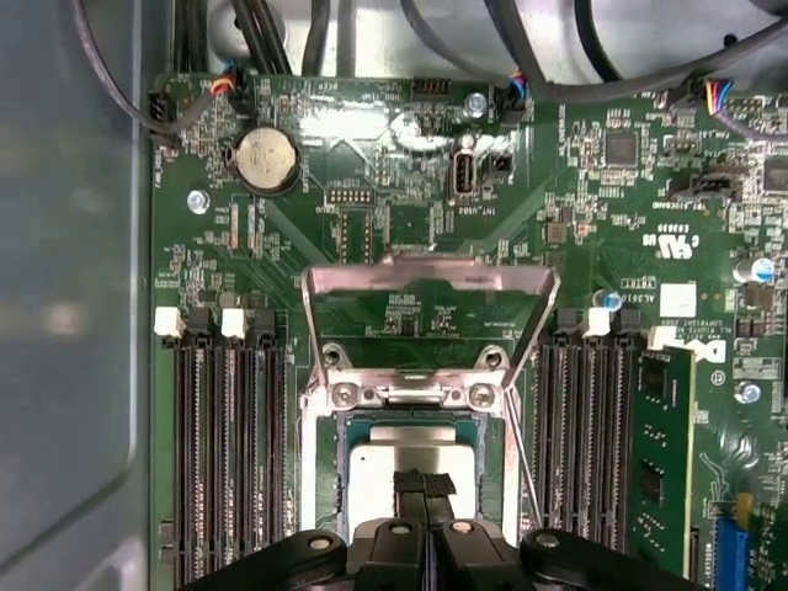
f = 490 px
What gripper opening do I need for the chip at (619,142)? [cm]

1

